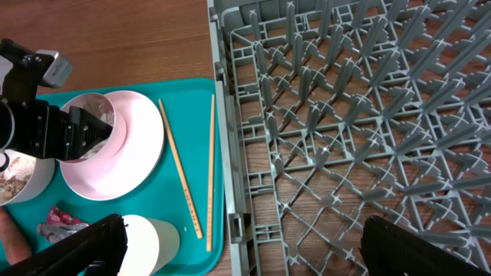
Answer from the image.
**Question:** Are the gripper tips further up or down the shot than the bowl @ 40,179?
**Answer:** Down.

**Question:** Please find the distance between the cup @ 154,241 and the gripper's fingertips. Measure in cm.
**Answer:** 22.2 cm.

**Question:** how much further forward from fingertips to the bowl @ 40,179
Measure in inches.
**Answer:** 10.0 in.

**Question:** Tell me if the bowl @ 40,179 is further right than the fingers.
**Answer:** Nope.

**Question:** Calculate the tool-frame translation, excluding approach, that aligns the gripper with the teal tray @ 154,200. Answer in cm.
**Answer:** Left 13.8 cm; down 17.6 cm.

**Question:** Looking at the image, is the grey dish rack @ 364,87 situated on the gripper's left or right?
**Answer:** Right.

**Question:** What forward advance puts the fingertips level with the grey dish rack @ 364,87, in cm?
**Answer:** 29.9 cm.

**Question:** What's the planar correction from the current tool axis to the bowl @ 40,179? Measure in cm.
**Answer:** Left 32.6 cm; down 15.5 cm.

